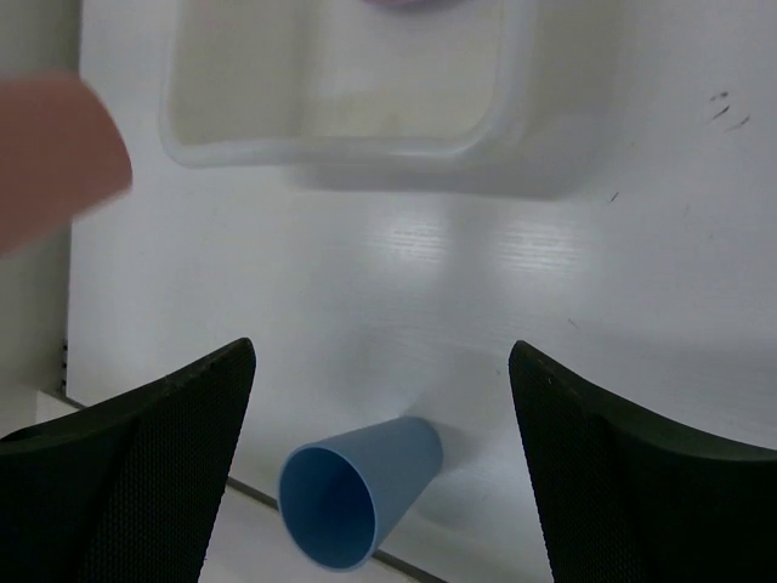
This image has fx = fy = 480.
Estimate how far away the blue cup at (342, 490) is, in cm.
36.6
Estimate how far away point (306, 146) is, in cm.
32.0
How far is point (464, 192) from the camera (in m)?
0.400
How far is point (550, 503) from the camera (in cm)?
10.7
